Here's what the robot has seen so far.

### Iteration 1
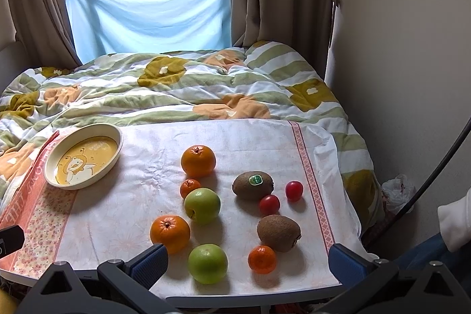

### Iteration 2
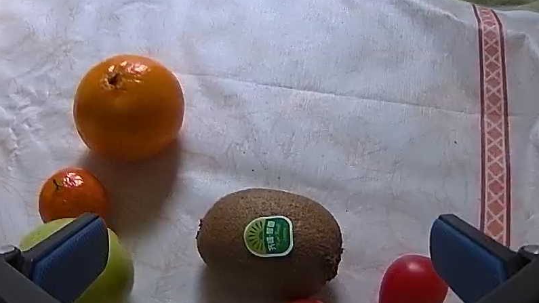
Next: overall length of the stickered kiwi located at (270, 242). 0.064 m
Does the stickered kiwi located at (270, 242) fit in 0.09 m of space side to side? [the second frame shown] yes
